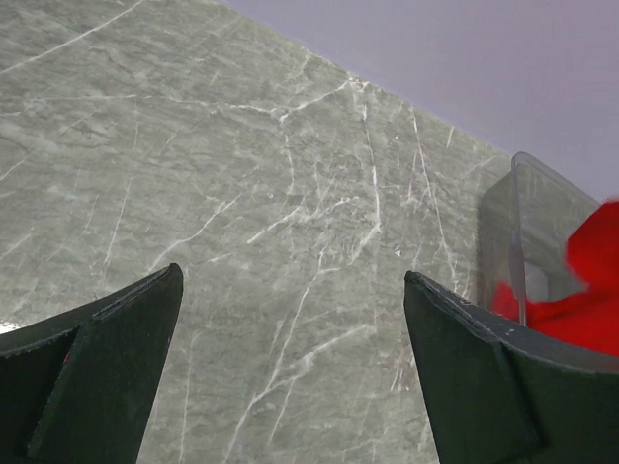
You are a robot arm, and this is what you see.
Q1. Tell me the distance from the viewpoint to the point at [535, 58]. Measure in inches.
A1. I'd estimate 22.0 in.

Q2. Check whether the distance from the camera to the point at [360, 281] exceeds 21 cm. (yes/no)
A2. yes

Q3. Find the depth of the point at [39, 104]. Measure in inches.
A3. Approximately 13.9 in.

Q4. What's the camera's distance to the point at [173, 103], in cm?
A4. About 42.3 cm from the camera.

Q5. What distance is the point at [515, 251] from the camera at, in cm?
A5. Looks like 48.4 cm.

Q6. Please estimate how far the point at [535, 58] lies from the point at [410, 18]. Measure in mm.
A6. It comes to 197 mm.

